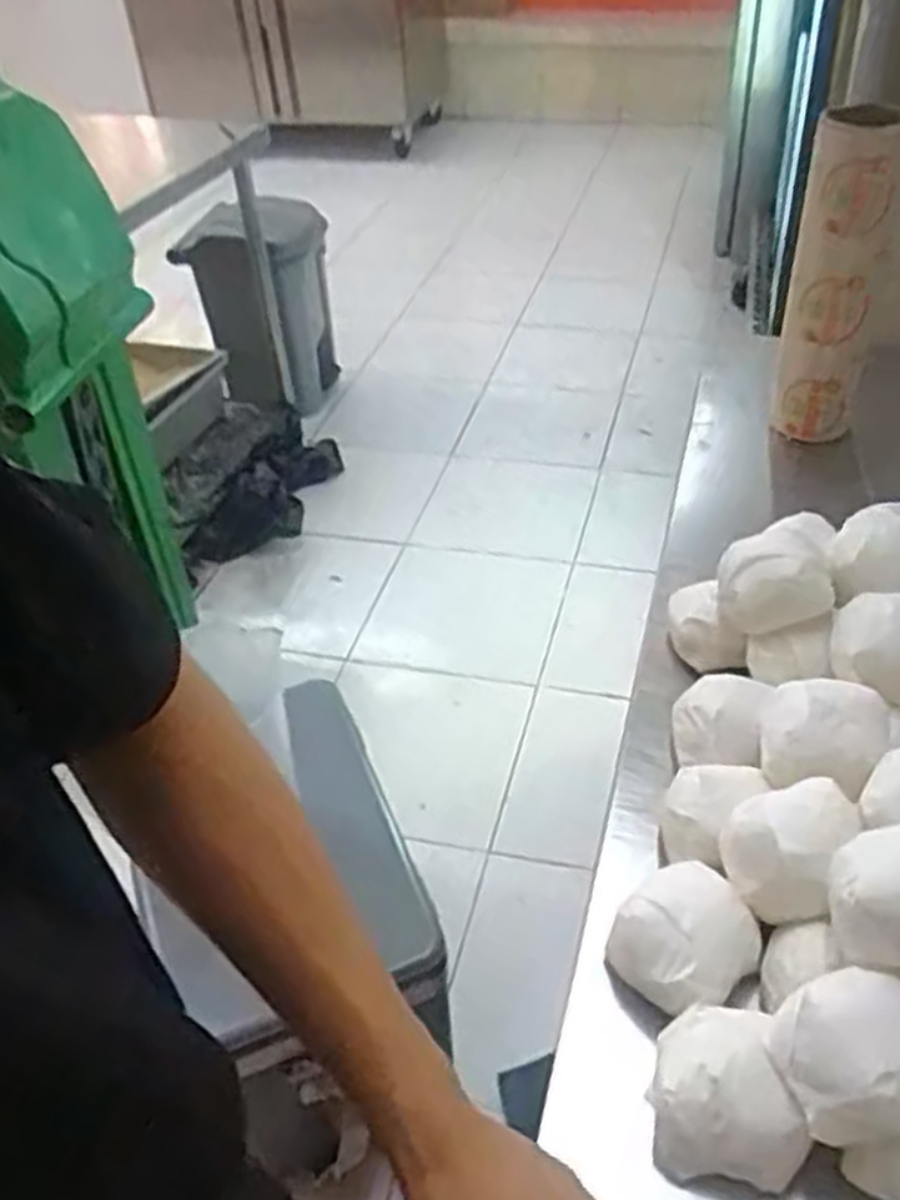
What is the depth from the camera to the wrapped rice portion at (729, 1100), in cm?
52.7
